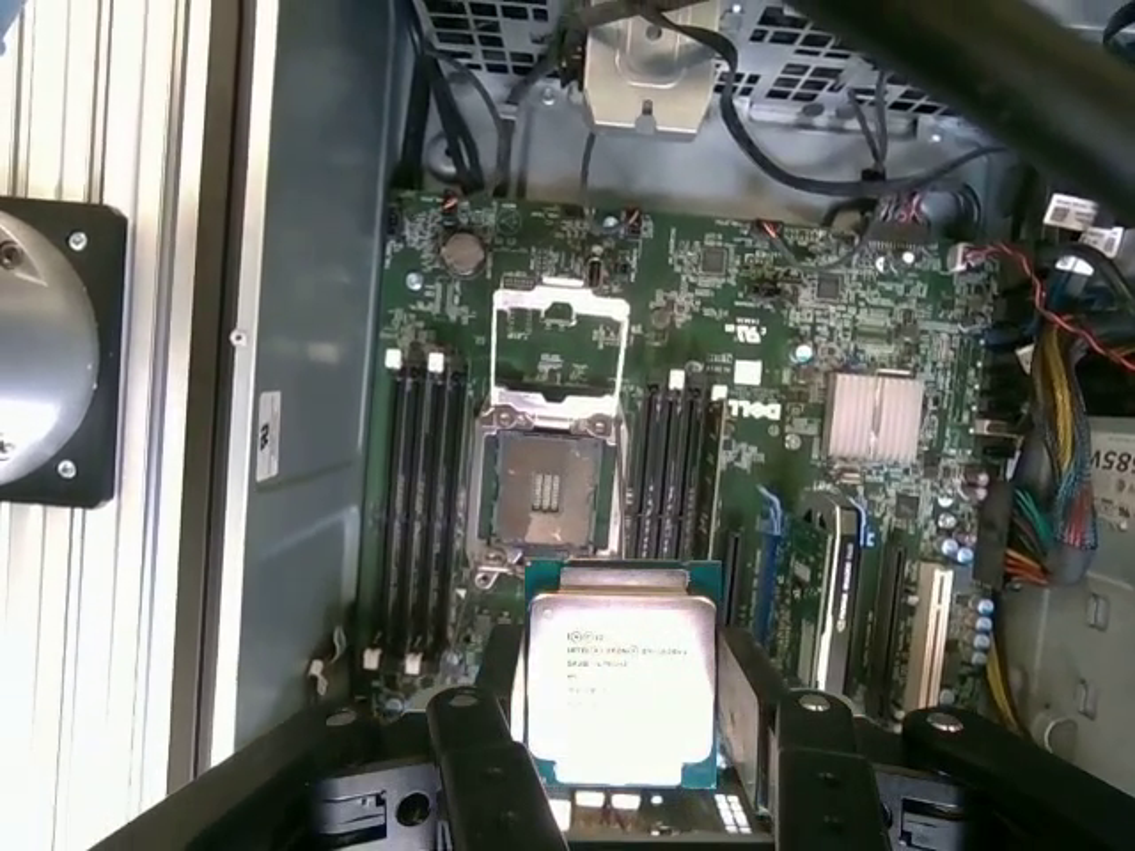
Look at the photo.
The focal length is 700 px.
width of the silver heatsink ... 5cm
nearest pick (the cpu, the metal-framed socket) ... the cpu
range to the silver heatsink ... 34cm
